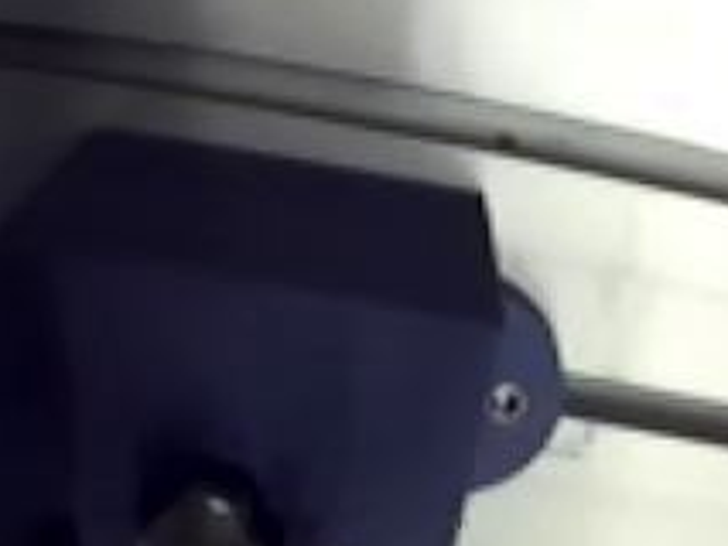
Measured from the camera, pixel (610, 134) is 9.7 in away.
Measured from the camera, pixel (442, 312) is 7.2 in away.
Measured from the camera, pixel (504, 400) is 10.0 in away.
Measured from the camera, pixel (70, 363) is 7.3 in away.
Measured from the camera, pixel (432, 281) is 7.6 in away.
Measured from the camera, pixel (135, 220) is 7.7 in away.
